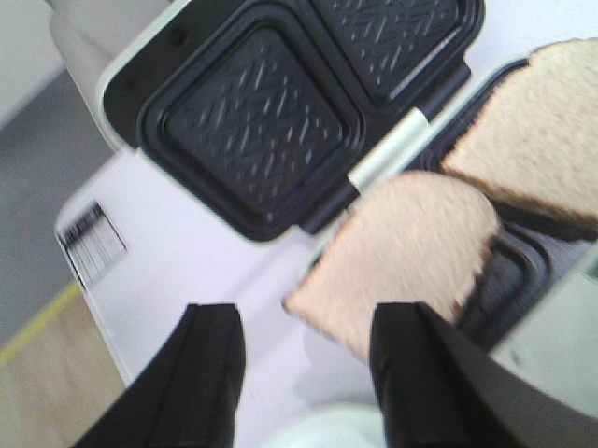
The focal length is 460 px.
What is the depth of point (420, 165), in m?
0.34
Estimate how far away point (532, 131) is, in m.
0.30
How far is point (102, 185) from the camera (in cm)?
64.4
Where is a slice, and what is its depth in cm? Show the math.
Position in the image: (414, 243)
Edge pixels: (344, 344), (466, 184)
Size in pixels = √((466 - 344)² + (344 - 184)²) = 201 px
Actual size ≈ 12.9 cm
Distance from the camera = focal length · actual size / size in pixels = 460 · 12.9 / 201 = 29.5 cm
